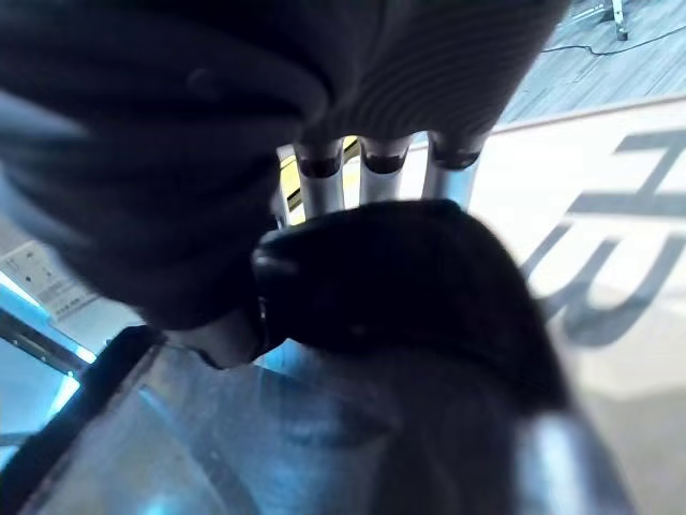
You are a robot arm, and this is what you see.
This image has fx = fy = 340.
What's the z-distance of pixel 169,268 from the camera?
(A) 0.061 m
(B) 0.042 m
A
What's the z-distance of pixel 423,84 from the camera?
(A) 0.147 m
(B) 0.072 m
B
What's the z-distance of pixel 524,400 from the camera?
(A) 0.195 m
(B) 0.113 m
B
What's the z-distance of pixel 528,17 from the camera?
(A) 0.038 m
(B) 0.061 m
B
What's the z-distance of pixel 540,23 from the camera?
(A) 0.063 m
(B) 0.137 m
A
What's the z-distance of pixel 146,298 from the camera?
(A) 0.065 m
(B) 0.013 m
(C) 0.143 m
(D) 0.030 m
A
